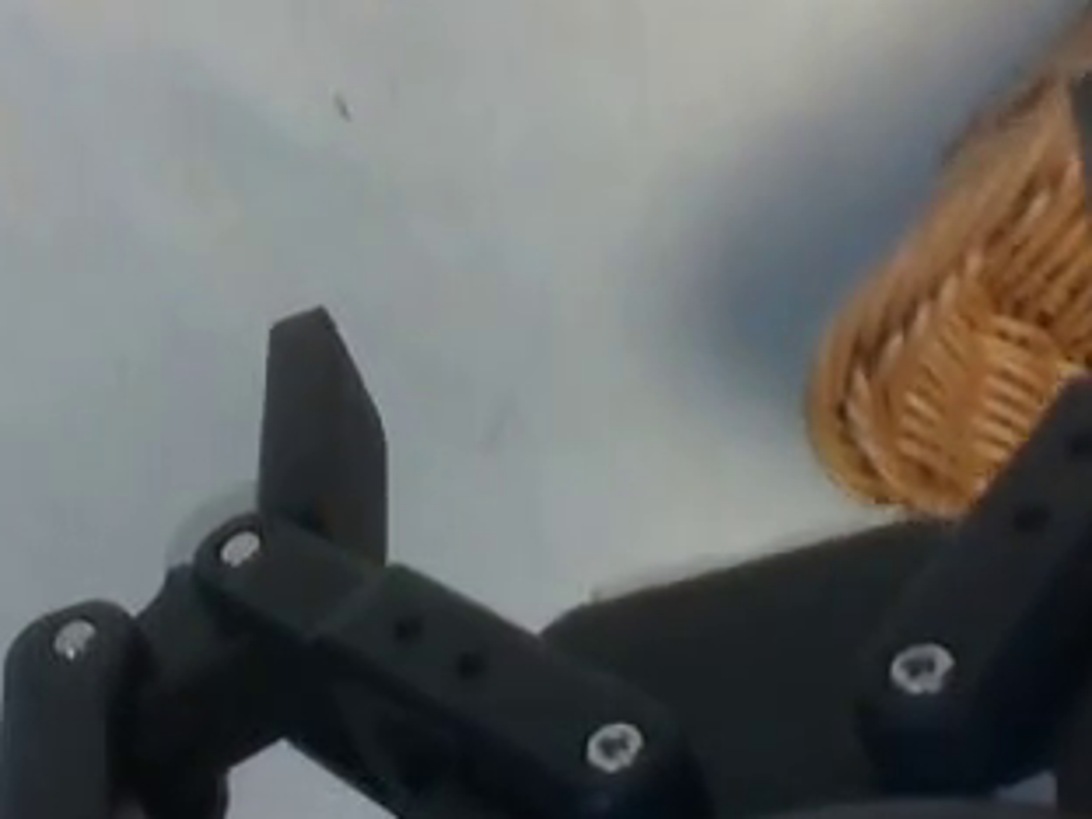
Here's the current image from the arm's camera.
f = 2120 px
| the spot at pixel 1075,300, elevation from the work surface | 1.6 cm |
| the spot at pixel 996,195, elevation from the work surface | 6.6 cm |
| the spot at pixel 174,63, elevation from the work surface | 0.0 cm |
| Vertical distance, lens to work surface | 37.4 cm |
